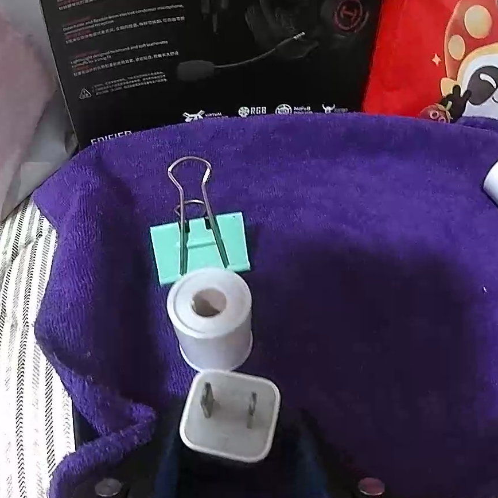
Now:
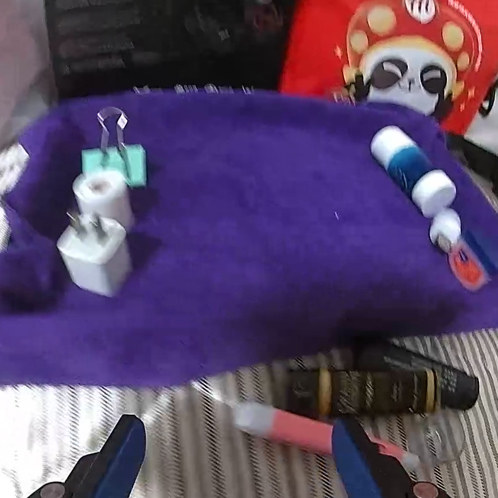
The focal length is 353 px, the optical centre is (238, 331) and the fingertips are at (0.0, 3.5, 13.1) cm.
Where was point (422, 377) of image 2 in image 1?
out of view
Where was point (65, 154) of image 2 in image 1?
[118, 230]
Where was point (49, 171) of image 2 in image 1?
[105, 268]
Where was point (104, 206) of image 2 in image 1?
[224, 341]
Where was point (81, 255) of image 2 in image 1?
[227, 453]
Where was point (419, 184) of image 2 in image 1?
out of view
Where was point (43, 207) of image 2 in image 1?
[118, 346]
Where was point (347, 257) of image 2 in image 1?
out of view
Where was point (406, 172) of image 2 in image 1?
out of view
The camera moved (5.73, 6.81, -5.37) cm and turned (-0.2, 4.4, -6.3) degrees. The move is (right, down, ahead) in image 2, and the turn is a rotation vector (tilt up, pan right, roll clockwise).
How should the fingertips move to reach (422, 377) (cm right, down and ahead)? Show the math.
Same point in image 1: out of view, so can't triangulate
Estimated depth ~ 15.5 cm
Right of the camera ~ 9.0 cm
Down from the camera ~ 2.3 cm
From the fingertips = (right, down, depth) - fingertips = (9.0, 2.3, 15.5) - (0.0, 3.5, 13.1) = (9.0, -1.2, 2.4) cm
If I closed now, would that point be between the fingertips? no
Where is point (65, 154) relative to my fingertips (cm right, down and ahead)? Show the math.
Same point in image 1: (118, 230)
Lens distortion: too large to triangulate
Estimated depth ~ 19.8 cm
Right of the camera ~ -11.8 cm
Down from the camera ~ -12.1 cm
From the fingertips = (right, down, depth) - fingertips = (-11.8, -12.1, 19.8) - (0.0, 3.5, 13.1) = (-11.8, -15.6, 6.7) cm
If I closed now, would that point be between the fingertips? no
